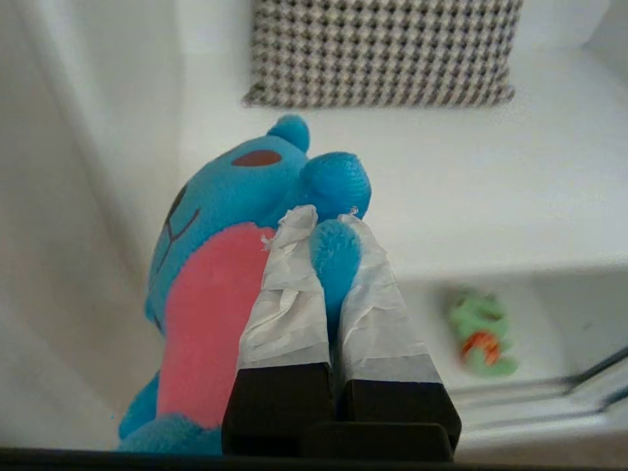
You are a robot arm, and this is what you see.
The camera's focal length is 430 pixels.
Is distance camera to the spot at (209, 152) smaller than 38 centimeters?
[A] Yes
[B] No
B
Find the depth of the spot at (438, 273).
[A] 49.9 centimeters
[B] 126.1 centimeters
[C] 79.4 centimeters
[D] 31.4 centimeters
A
Which of these two is further from the camera: the spot at (552, 407), the spot at (385, 169)?
[A] the spot at (385, 169)
[B] the spot at (552, 407)
B
How far into the scene is the spot at (220, 144), counting from the camera?
[A] 93.0 centimeters
[B] 59.7 centimeters
B
Tell me how far into the scene the spot at (570, 146) sits, measured from the camera.
[A] 25.1 centimeters
[B] 41.1 centimeters
[C] 67.4 centimeters
C
camera to the spot at (240, 129) distance pls
[A] 17.5 centimeters
[B] 9.2 centimeters
[C] 62.8 centimeters
[D] 33.1 centimeters
C
Now find how far the spot at (209, 152) is from the spot at (438, 273).
[A] 64.8 centimeters
[B] 232.6 centimeters
[C] 34.2 centimeters
[D] 122.7 centimeters
C
How far apart, point to point, are the spot at (552, 407) and the spot at (385, 169)?
[A] 127.1 centimeters
[B] 64.3 centimeters
B
